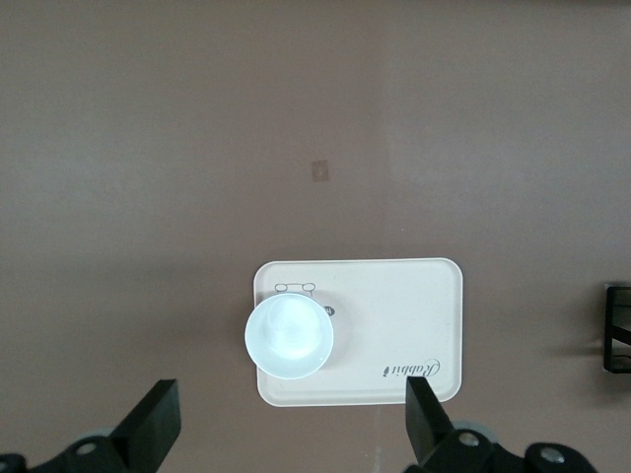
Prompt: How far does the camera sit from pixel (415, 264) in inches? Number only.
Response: 22

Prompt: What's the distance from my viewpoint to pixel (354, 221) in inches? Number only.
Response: 22

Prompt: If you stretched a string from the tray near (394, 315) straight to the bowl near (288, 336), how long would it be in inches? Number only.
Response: 6

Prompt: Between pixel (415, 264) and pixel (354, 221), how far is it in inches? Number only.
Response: 4

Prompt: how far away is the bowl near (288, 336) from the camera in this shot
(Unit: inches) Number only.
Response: 22

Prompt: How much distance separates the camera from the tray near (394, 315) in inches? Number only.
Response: 22

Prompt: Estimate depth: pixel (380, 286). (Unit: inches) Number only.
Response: 22

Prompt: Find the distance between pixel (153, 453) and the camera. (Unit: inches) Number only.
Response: 5

